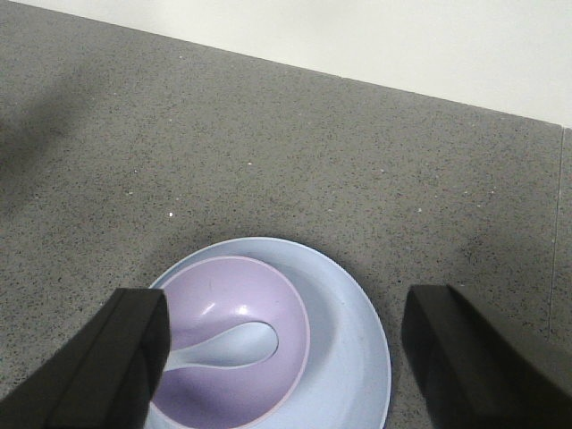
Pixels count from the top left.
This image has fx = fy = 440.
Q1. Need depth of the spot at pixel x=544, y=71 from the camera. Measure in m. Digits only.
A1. 0.490

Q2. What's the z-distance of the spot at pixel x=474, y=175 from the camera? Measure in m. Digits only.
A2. 0.497

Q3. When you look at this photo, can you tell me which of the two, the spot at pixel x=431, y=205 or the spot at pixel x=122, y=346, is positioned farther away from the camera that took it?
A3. spot at pixel x=431, y=205

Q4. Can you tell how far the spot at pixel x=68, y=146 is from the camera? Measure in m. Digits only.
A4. 0.540

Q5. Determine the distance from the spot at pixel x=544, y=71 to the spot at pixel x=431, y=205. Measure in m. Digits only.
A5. 0.196

